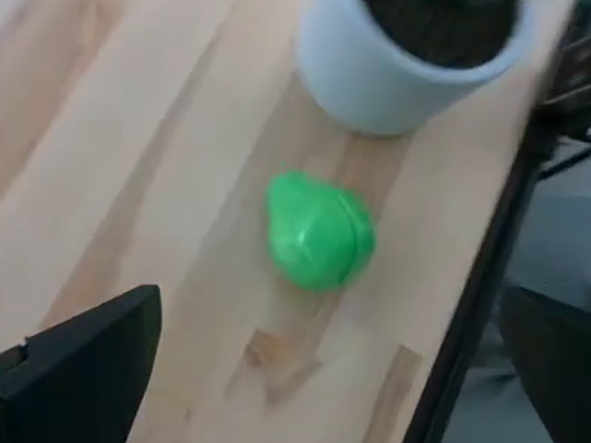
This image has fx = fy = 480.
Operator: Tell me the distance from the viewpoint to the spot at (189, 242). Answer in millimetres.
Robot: 246 millimetres, roughly.
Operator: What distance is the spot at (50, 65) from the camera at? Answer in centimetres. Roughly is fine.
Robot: About 24 centimetres.
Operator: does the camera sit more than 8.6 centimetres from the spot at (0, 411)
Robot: Nope
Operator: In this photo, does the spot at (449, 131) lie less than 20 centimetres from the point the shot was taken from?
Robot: Nope
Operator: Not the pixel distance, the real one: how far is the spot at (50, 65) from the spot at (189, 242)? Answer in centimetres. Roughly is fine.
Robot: ~11 centimetres
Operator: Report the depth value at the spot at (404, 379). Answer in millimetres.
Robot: Roughly 268 millimetres.
